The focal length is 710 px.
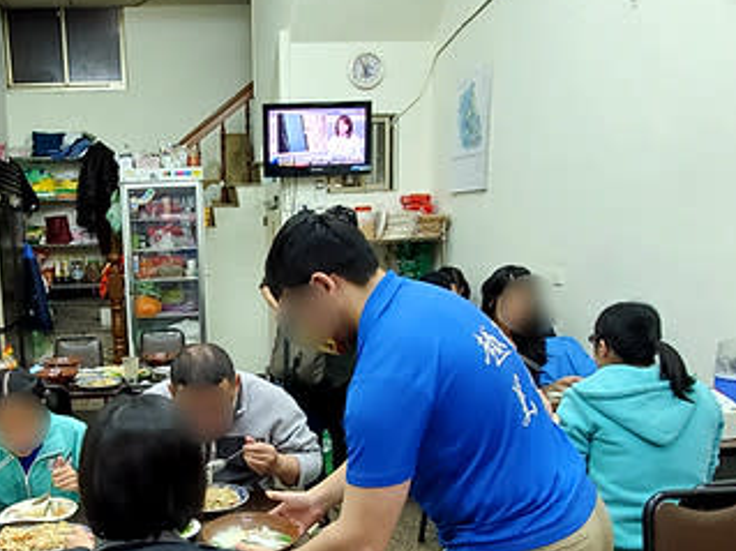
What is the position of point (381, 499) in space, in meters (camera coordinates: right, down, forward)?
(0.01, 0.43, 1.35)

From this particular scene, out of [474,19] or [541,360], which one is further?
[474,19]

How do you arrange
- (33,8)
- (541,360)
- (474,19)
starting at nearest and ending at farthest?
(541,360)
(474,19)
(33,8)

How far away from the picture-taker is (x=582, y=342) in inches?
166

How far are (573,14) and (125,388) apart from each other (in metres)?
3.12

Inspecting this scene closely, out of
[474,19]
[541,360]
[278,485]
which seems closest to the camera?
[278,485]

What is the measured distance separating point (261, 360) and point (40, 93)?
356cm

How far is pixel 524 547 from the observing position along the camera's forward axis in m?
1.46

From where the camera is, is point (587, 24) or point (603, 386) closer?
point (603, 386)

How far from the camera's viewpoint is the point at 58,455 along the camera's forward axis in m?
2.04

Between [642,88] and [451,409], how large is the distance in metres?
2.78

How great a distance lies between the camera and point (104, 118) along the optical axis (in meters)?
7.09

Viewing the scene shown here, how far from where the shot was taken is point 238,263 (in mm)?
6399

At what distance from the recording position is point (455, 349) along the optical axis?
1.43m

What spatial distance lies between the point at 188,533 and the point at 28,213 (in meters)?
5.54

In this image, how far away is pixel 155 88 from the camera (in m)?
7.23

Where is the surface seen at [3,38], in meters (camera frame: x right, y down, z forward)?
(-3.70, -2.39, 6.85)

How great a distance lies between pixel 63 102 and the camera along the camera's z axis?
7002 mm

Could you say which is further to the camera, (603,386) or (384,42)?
(384,42)

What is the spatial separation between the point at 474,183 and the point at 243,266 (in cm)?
224

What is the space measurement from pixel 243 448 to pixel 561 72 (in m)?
3.00

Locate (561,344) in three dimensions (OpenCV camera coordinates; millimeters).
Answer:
(922, 389, 3990)

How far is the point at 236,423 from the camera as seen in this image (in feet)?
7.74
